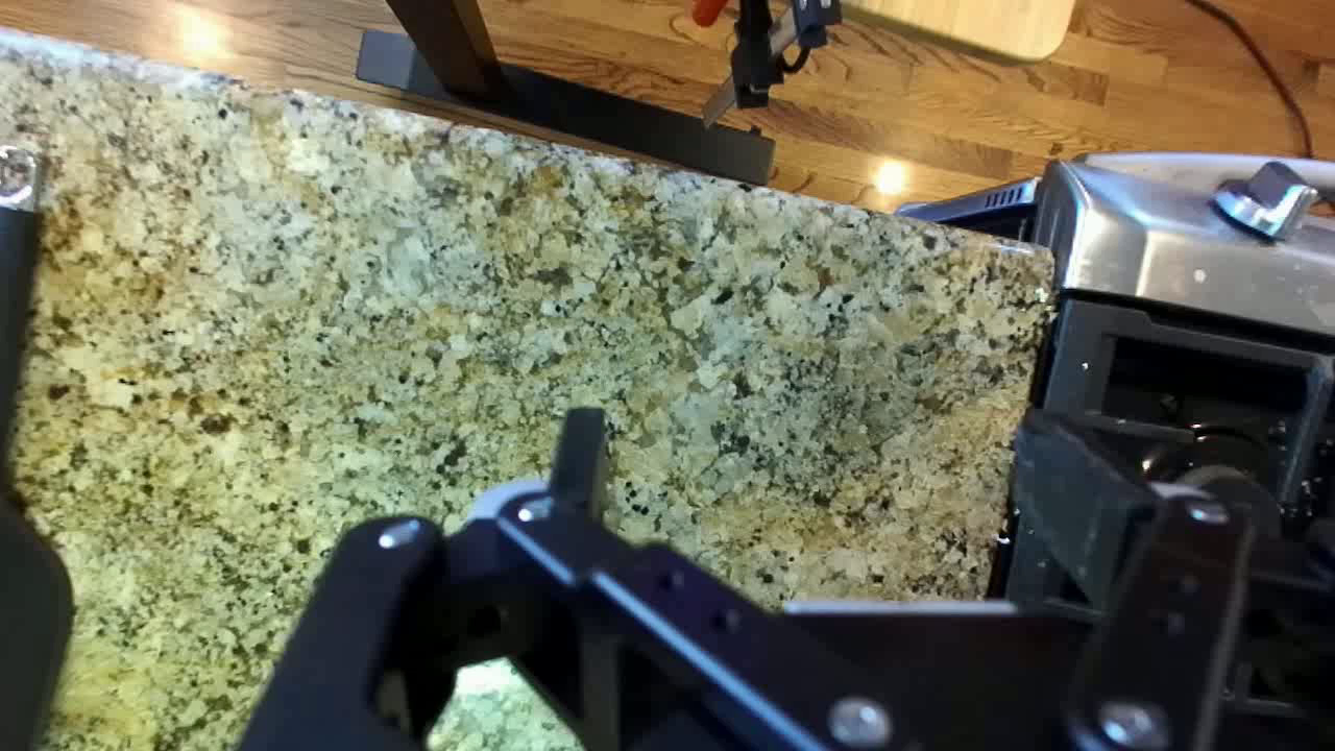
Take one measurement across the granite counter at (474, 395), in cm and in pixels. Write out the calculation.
Actual size ≈ 56.7 cm
Edge pixels: (22, 395), (1025, 395)
Size in pixels = 1025 − 22 = 1003 px
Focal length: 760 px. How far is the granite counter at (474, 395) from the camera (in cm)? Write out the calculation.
Depth = focal length × actual size / size in pixels = 760 × 56.7 / 1003 = 43.0 cm
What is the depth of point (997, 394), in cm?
46.8
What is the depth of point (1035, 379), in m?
0.483
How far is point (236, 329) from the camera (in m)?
0.416
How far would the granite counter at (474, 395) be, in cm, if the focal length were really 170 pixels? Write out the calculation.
Depth = focal length × actual size / size in pixels = 170 × 56.7 / 1003 = 9.6 cm
